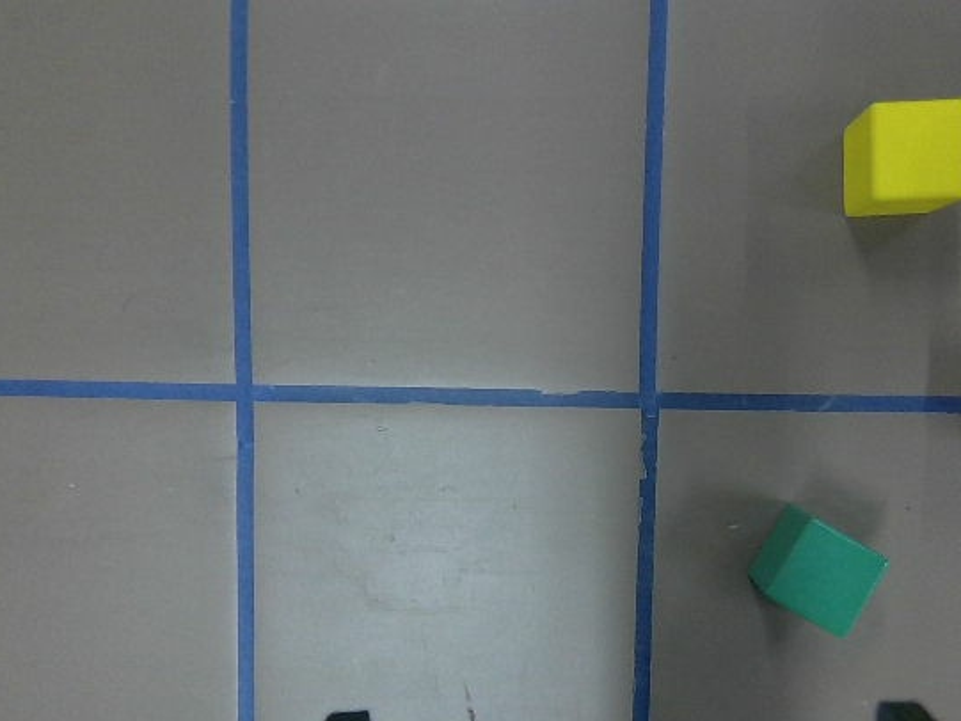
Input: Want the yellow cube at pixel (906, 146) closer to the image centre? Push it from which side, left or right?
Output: right
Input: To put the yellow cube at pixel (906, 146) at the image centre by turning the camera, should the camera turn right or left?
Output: right
